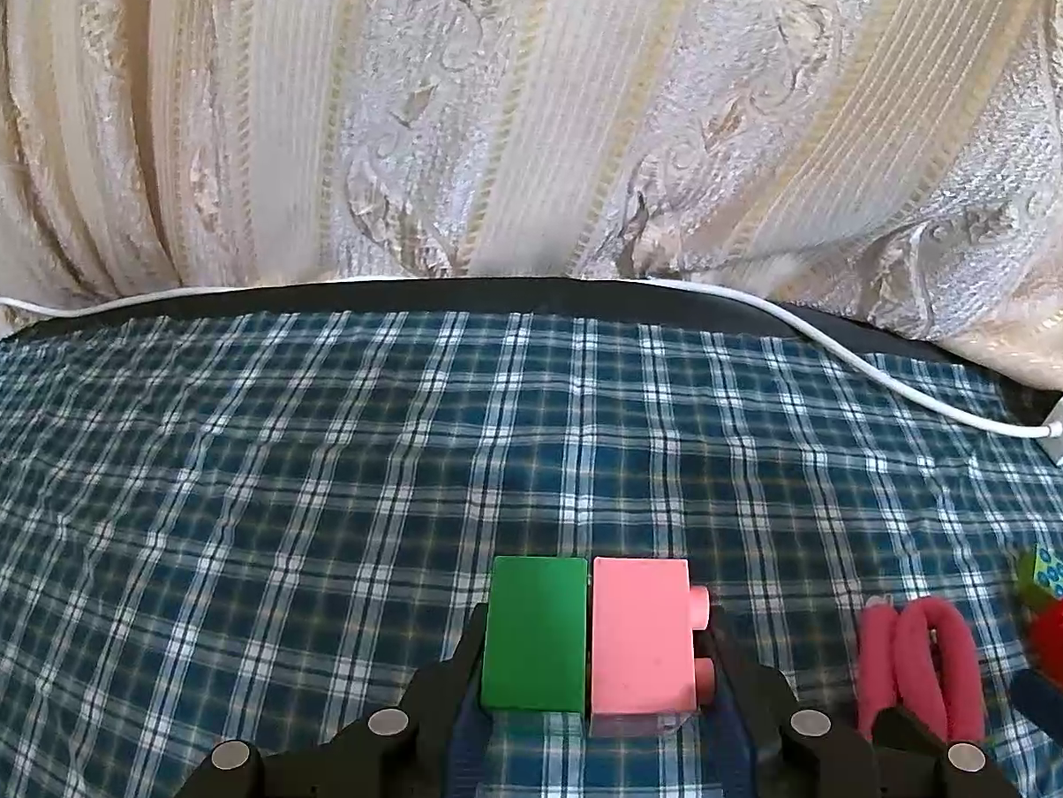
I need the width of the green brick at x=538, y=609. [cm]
1.9 centimetres

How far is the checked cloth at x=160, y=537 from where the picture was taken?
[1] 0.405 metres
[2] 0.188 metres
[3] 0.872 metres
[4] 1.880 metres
2

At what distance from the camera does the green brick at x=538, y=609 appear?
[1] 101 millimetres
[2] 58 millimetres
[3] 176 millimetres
1

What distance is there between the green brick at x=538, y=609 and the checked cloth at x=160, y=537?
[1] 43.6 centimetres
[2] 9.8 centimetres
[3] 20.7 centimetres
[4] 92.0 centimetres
3

